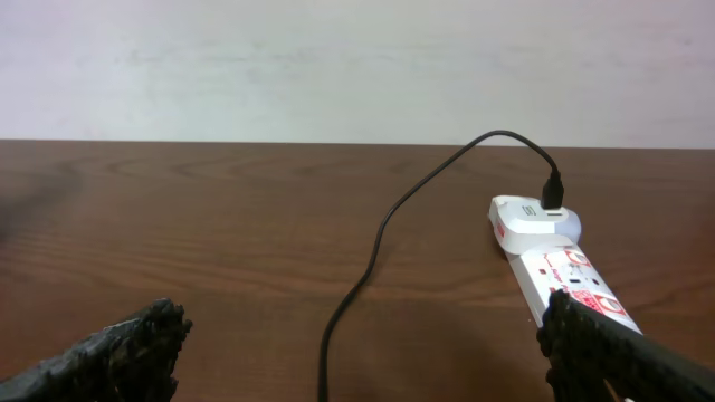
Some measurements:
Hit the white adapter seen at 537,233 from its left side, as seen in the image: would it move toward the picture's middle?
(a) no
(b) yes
(a)
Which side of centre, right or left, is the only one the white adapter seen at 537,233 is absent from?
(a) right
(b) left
(b)
